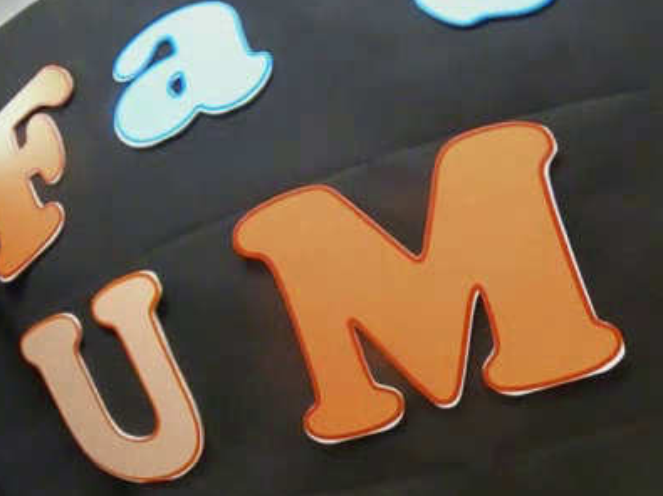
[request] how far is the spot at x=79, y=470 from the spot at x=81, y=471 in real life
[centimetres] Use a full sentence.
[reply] The actual distance between the spot at x=81, y=471 and the spot at x=79, y=470 is close to 0.4 centimeters.
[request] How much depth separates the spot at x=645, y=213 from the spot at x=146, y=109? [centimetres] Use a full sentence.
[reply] The depth gap between the spot at x=645, y=213 and the farther spot at x=146, y=109 is 16.7 centimeters.
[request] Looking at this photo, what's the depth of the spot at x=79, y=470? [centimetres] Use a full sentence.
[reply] Along the camera's viewing axis, the spot at x=79, y=470 is 71.8 centimeters out.
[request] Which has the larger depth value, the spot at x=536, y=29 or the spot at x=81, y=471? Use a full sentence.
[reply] Looking at the spot at x=536, y=29 and the spot at x=81, y=471, the one further back is the spot at x=81, y=471.
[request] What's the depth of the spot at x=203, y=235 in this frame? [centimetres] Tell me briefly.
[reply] The spot at x=203, y=235 is at a depth of 61.7 centimeters.
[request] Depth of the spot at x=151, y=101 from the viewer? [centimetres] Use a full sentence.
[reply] The distance between the lens and the spot at x=151, y=101 is 65.9 centimeters.
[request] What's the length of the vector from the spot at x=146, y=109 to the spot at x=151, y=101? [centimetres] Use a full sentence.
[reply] distance from the spot at x=146, y=109 to the spot at x=151, y=101 is roughly 1.4 centimeters
